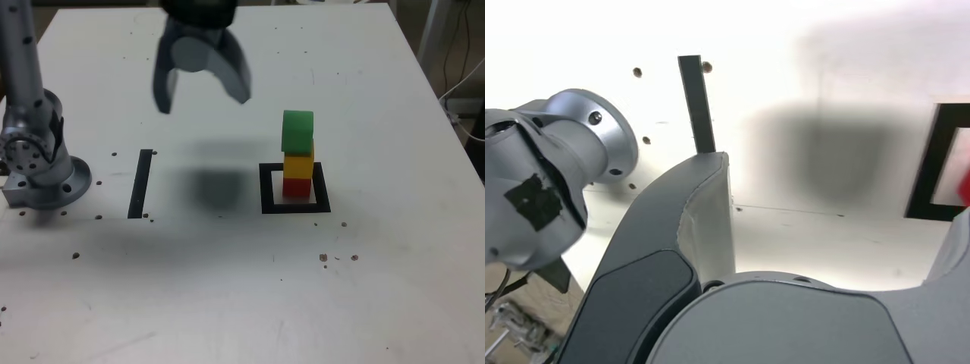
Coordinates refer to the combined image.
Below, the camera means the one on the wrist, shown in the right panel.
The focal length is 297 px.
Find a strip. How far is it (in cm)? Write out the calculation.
Location: (696, 103)
Edge pixels: (687, 105), (708, 101)
Size in pixels = √((708 - 687)² + (105 - 101)²) = 21 px
True size ≈ 1.9 cm
Distance from the camera = focal length · true size / size in pixels = 297 · 1.9 / 21 = 26.9 cm
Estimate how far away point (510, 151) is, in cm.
20.2
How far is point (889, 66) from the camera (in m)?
0.20
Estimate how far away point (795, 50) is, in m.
0.21
